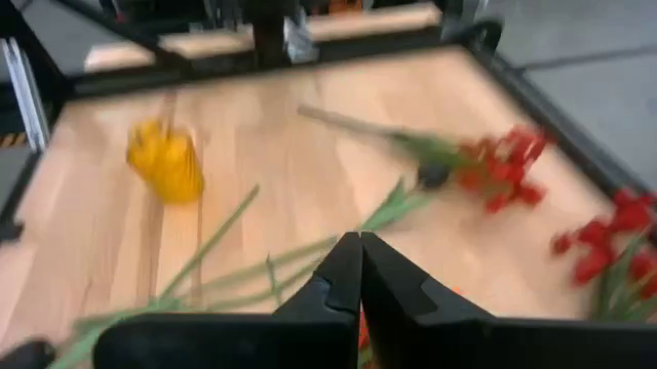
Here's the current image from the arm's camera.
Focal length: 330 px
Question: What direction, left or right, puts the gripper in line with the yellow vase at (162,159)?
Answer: left

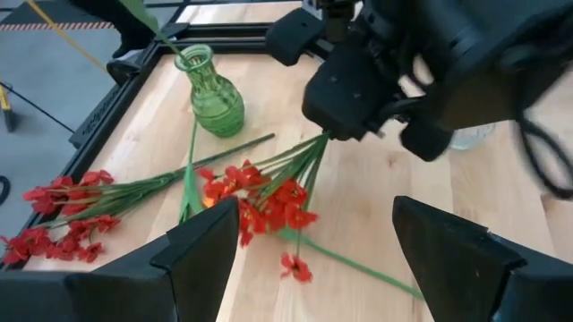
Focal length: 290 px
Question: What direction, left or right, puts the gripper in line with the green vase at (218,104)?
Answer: left

